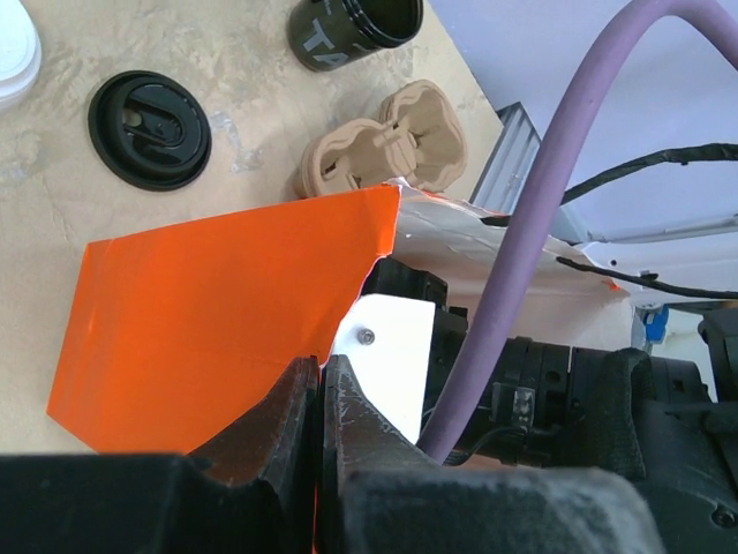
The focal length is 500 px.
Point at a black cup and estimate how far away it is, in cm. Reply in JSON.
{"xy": [339, 29], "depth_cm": 40.6}
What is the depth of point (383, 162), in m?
0.457
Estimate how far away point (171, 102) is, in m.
0.365
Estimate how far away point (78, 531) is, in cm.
3.1
